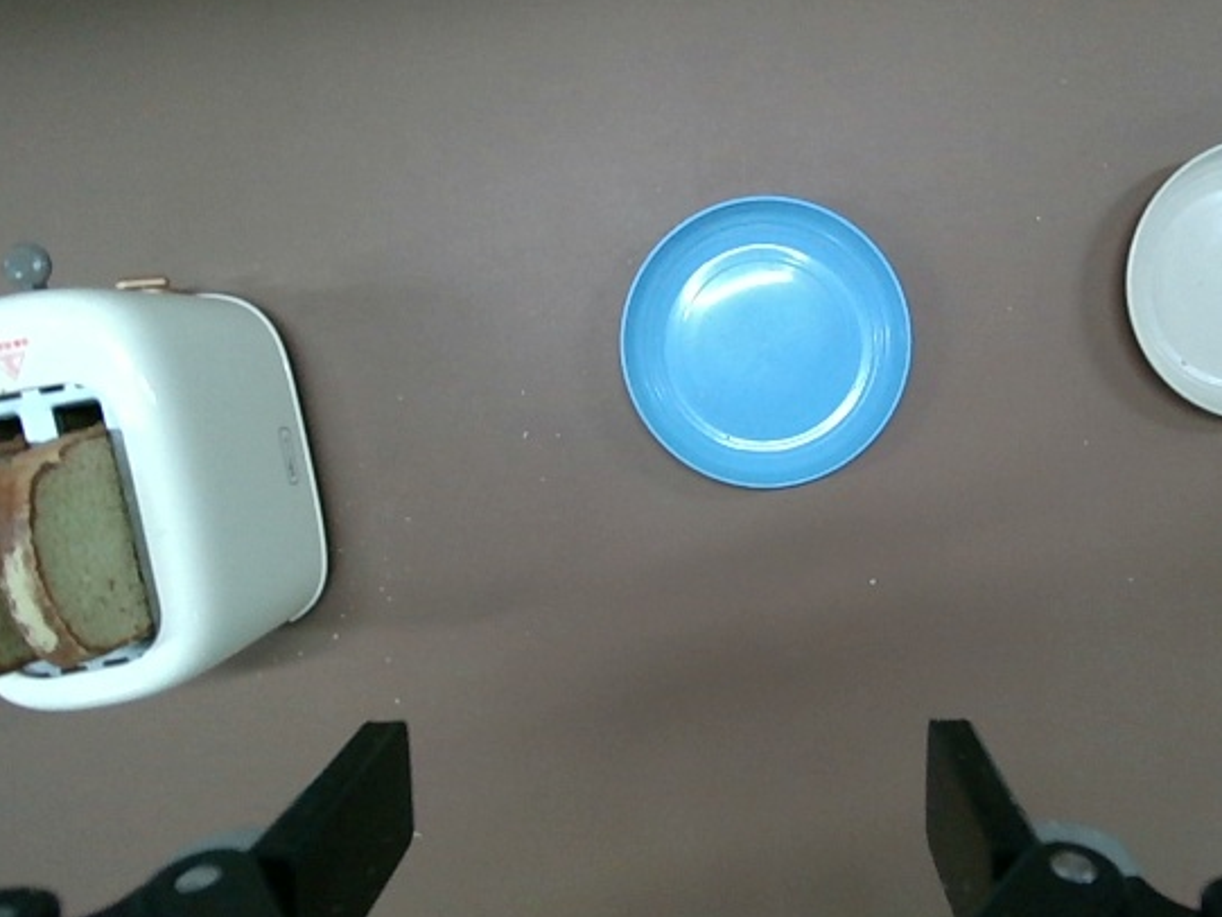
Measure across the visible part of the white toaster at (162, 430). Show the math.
Physical size ≈ 22.0 cm
Opposite edges: (162, 292), (162, 687)
Apparent size = 687 - 292 = 395 px
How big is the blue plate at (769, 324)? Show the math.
Physical size ≈ 19.9 cm
Opposite edges: (765, 197), (765, 486)
Apparent size = 486 - 197 = 289 px
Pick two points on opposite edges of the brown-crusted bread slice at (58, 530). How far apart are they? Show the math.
Physical size ≈ 10.4 cm
Opposite edges: (37, 445), (90, 657)
Apparent size = sqrt((90 - 37)^2 + (657 - 445)^2) = 219 px
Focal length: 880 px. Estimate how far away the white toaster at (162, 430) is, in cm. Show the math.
Distance = focal length * physical size / apparent size = 880 * 22.0 / 395 = 49.0 cm
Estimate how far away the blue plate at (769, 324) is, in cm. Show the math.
Distance = focal length * physical size / apparent size = 880 * 19.9 / 289 = 60.6 cm
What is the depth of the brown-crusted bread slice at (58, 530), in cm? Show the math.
Distance = focal length * physical size / apparent size = 880 * 10.4 / 219 = 41.8 cm
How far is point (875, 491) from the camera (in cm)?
63.3
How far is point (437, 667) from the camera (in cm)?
62.9
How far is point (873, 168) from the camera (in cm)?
61.7
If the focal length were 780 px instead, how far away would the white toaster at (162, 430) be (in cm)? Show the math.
Distance = focal length * physical size / apparent size = 780 * 22.0 / 395 = 43.4 cm
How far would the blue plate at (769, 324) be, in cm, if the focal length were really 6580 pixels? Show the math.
Distance = focal length * physical size / apparent size = 6580 * 19.9 / 289 = 453.1 cm
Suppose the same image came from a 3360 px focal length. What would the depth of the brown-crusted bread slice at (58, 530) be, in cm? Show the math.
Distance = focal length * physical size / apparent size = 3360 * 10.4 / 219 = 159.6 cm
